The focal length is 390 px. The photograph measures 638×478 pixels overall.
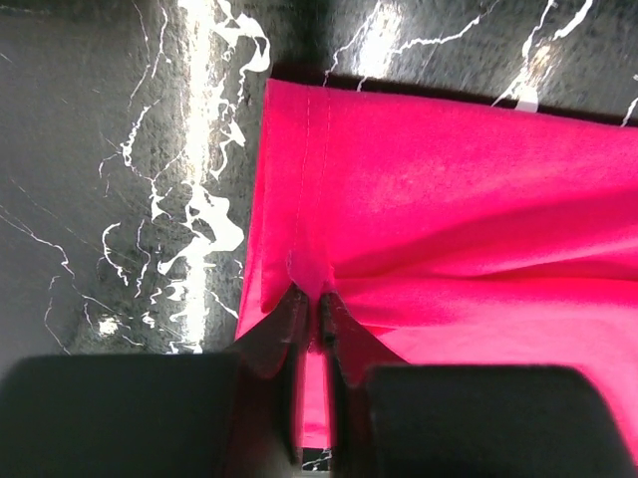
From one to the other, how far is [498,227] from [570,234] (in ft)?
0.10

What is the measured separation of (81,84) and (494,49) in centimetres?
13.9

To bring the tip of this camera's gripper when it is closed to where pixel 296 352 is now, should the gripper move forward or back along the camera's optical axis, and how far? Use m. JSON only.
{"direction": "back", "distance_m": 0.052}

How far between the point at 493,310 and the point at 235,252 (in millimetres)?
124

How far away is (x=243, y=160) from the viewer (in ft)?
0.50

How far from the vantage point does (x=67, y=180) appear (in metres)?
0.15

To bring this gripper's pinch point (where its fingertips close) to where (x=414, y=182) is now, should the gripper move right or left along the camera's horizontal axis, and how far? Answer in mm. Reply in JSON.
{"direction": "right", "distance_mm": 38}

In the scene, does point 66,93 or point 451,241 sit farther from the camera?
point 451,241

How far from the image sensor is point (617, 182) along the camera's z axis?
15.7 cm

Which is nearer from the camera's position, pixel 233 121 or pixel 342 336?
pixel 342 336

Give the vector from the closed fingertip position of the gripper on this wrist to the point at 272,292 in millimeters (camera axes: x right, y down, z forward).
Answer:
(-21, 4, 35)

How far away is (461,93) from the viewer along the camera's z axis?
0.14 m

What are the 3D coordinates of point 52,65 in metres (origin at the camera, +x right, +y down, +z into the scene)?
(-0.087, -0.058, 0.125)

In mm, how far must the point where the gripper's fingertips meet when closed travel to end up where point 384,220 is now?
43

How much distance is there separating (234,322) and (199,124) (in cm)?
11.6

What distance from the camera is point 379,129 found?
0.14 metres

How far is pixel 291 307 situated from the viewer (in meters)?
0.11

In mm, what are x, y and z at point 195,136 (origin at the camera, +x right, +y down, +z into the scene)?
(-46, -39, 144)

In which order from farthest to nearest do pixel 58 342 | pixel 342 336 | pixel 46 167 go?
pixel 58 342 > pixel 46 167 > pixel 342 336

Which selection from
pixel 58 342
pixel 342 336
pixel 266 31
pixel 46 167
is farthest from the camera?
pixel 58 342

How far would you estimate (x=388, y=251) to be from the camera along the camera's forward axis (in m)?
0.17

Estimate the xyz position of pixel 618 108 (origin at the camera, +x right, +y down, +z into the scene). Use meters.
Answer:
(0.111, -0.050, 0.143)

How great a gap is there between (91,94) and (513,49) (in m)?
0.14

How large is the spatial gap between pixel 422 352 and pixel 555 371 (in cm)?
21.6

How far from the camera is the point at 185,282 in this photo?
7.64 inches

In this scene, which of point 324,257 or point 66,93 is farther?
point 324,257

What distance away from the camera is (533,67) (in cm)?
13.2
